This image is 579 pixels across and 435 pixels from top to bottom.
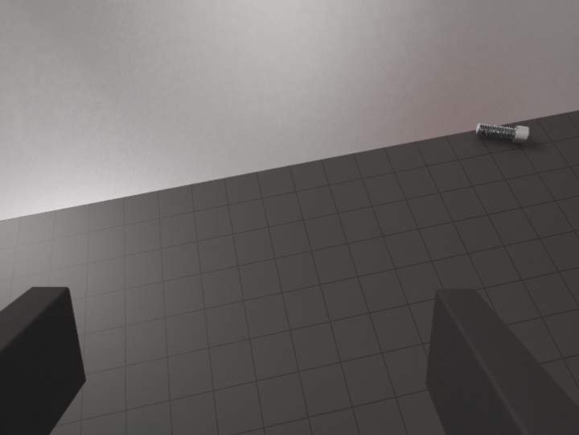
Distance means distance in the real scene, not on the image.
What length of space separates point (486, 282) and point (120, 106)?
1215mm

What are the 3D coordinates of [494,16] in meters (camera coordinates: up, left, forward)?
(0.632, -0.644, 1.407)

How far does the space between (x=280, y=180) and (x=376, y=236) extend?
8.0 centimetres

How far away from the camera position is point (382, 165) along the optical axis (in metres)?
0.325

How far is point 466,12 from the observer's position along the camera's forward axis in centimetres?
142.4

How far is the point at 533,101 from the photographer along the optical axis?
1.209 metres

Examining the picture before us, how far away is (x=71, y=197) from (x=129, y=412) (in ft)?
3.240

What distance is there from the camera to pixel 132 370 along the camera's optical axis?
0.838ft

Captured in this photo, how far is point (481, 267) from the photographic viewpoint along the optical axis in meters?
0.279

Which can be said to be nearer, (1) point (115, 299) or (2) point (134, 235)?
(1) point (115, 299)

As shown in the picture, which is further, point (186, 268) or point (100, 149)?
point (100, 149)

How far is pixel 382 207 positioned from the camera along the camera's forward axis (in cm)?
30.6

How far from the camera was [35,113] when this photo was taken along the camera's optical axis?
127.1 cm

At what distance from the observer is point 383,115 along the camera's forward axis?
120.6 cm

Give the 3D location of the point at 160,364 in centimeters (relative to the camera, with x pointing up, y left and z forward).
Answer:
(-8.4, 7.4, 25.7)

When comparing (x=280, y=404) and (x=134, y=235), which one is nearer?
(x=280, y=404)

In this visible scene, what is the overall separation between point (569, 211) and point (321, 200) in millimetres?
165
